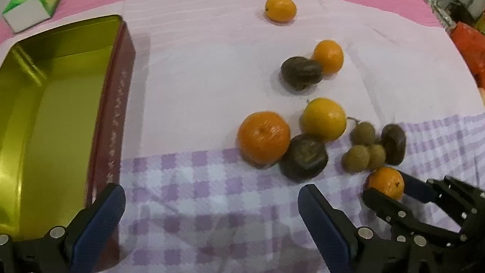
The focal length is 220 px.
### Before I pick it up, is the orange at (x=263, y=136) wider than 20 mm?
Yep.

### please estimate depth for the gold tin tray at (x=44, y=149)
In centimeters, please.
18.5 cm.

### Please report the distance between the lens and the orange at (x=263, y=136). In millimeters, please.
159 mm.

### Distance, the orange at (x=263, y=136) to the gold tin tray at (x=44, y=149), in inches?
8.4 in.

